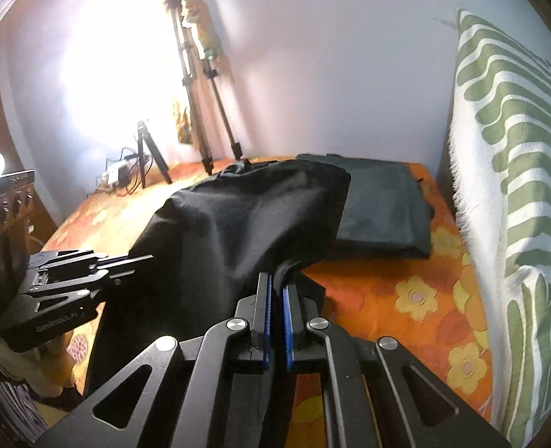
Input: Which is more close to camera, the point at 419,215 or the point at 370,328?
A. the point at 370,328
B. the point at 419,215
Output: A.
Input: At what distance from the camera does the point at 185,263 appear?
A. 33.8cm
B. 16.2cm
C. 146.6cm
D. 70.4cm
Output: B.
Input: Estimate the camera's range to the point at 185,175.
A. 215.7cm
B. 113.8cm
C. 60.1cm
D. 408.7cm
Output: C.
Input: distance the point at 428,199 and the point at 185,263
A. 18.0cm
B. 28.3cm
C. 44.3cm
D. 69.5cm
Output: C.
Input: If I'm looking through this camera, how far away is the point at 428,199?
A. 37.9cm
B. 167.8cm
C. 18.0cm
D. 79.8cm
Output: A.
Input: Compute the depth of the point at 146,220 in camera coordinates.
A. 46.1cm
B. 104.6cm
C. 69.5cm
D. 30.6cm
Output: A.
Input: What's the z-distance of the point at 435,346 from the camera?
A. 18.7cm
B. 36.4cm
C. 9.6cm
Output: A.
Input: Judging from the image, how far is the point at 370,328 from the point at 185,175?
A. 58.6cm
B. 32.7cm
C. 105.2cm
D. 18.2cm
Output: A.
